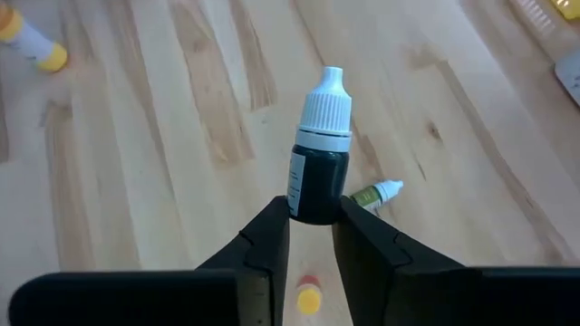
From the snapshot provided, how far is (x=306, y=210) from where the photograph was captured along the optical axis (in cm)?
9.0

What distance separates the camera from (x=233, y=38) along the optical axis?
32.9 cm

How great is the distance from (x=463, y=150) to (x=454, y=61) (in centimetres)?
9.6

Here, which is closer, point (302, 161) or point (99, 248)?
point (302, 161)

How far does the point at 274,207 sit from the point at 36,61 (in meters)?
0.369

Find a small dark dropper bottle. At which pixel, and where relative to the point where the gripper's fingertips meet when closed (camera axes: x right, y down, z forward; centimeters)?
(316, 172), offset (-0.2, -1.5, -2.2)

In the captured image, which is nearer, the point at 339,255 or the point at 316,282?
the point at 339,255

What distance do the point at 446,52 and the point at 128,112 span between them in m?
0.341

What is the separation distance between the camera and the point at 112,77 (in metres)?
0.329

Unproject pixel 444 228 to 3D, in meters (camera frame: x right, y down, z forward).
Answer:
(0.138, 0.060, 0.258)

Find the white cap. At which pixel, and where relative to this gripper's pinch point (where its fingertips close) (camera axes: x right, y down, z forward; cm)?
(323, 98), offset (0.0, -3.7, -2.3)

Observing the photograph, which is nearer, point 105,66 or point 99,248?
point 99,248

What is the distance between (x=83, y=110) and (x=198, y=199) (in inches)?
6.67

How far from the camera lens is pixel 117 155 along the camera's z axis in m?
0.303

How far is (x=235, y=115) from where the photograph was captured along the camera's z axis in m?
0.304

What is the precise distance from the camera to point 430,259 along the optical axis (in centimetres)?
6.2

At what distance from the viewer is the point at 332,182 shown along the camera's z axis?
8.9 centimetres

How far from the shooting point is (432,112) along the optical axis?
287mm

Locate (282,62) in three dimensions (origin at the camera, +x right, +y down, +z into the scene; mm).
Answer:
(-6, -105, 316)

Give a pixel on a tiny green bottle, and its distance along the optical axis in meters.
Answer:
(375, 192), 0.255 meters
